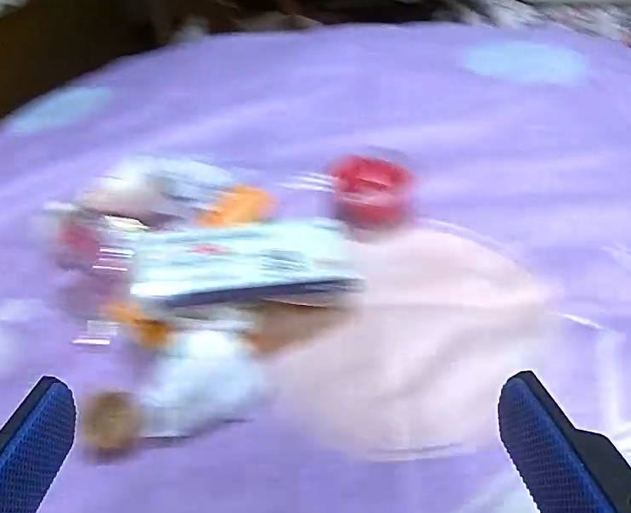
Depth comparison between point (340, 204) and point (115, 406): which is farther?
point (340, 204)
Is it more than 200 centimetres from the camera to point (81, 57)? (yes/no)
no
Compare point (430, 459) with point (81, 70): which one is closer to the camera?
point (430, 459)
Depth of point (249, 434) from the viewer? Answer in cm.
21.8 centimetres
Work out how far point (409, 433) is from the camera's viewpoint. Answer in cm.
20.7 centimetres
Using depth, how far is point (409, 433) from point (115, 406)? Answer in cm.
13.1 centimetres
